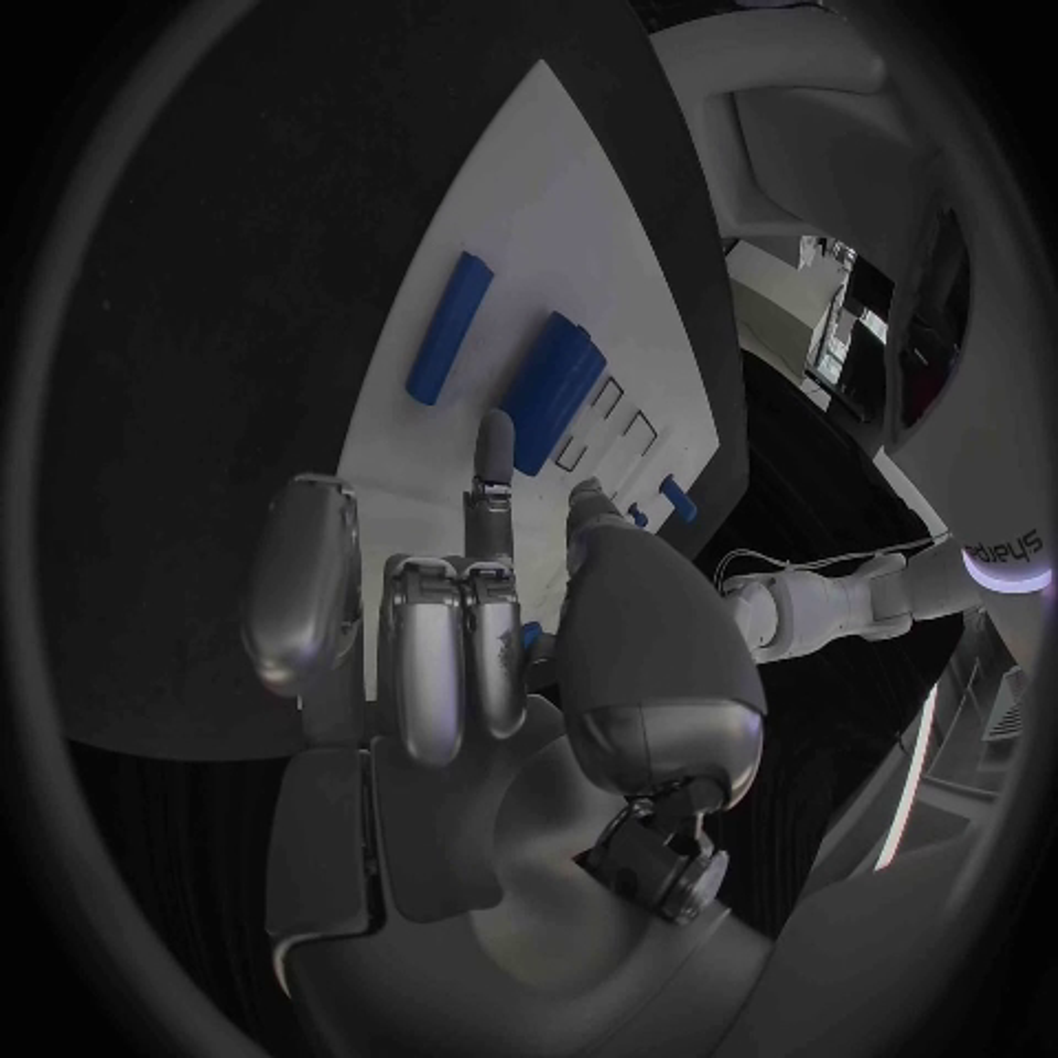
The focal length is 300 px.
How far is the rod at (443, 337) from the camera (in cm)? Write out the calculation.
True span ~ 5.1 cm
Edge pixels: (415, 400), (480, 258)
Span in the image = sqrt((480 - 415)**2 + (400 - 258)**2) = 156 px
Distance = focal length * true span / span in the image = 300 * 5.1 / 156 = 9.8 cm
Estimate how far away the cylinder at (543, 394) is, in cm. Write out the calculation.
True span ~ 3.1 cm
Edge pixels: (513, 376), (573, 413)
Span in the image = sqrt((573 - 513)**2 + (413 - 376)**2) = 70 px
Distance = focal length * true span / span in the image = 300 * 3.1 / 70 = 13.3 cm
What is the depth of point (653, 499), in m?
0.310
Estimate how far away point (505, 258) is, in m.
0.107
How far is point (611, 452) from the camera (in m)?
0.200
